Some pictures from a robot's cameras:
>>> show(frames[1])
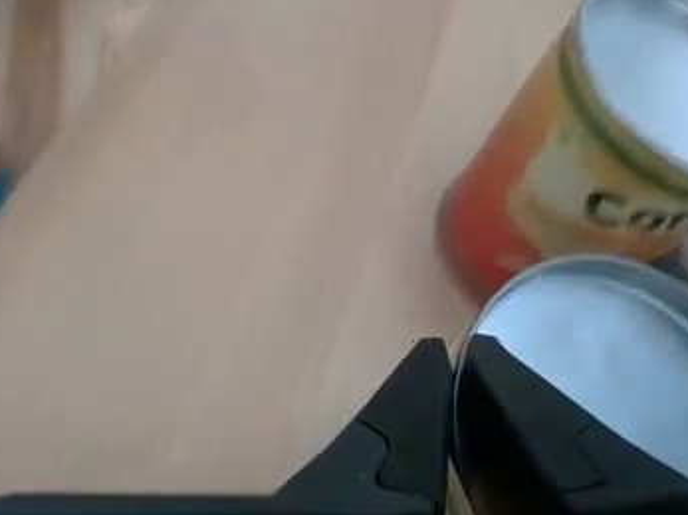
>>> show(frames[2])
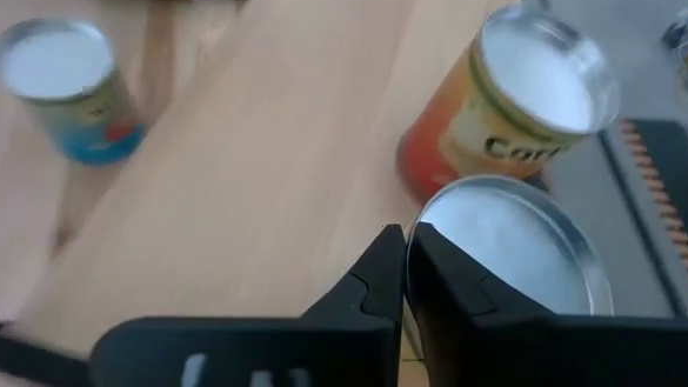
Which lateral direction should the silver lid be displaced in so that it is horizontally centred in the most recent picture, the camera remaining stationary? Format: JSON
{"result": "left"}
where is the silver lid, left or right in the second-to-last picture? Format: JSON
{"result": "right"}
